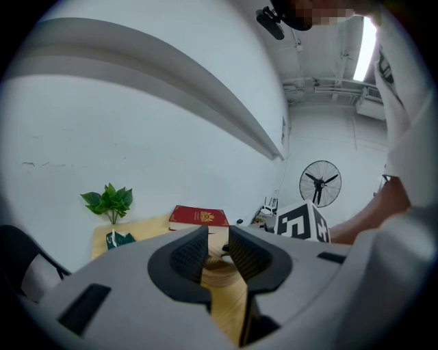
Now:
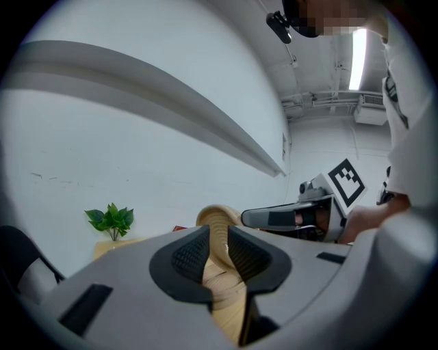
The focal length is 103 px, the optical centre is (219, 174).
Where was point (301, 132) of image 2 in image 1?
[301, 118]
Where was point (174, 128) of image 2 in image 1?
[174, 102]
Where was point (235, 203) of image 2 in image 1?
[233, 184]
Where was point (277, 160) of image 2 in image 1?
[276, 144]
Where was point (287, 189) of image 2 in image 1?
[284, 173]
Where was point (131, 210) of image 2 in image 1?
[130, 190]
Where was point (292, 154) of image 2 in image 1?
[291, 138]
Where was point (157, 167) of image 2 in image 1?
[155, 144]
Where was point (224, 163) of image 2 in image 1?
[224, 142]
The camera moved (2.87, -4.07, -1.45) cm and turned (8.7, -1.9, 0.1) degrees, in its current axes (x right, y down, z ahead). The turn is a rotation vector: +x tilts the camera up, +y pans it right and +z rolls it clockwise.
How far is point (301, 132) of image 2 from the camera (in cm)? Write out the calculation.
In image 1: (301, 118)
Lens distortion: too large to triangulate
Depth: about 227.9 cm
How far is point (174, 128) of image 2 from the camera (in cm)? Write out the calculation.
In image 1: (174, 102)
Lens distortion: too large to triangulate
Depth: about 51.9 cm
